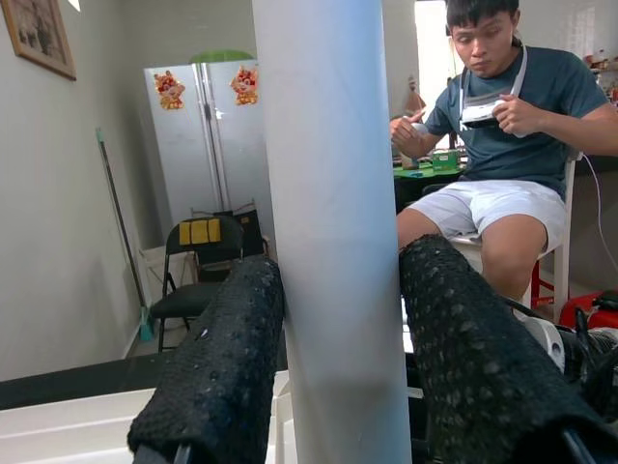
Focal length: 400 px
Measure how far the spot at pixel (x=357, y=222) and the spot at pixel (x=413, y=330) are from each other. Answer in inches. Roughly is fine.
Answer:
roughly 1 in
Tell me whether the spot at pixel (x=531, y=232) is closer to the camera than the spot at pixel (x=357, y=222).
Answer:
no
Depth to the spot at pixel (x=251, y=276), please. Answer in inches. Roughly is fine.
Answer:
roughly 3 in
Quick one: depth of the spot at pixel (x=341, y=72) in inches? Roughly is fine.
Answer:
roughly 3 in
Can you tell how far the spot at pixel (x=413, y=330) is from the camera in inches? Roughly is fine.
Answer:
roughly 3 in
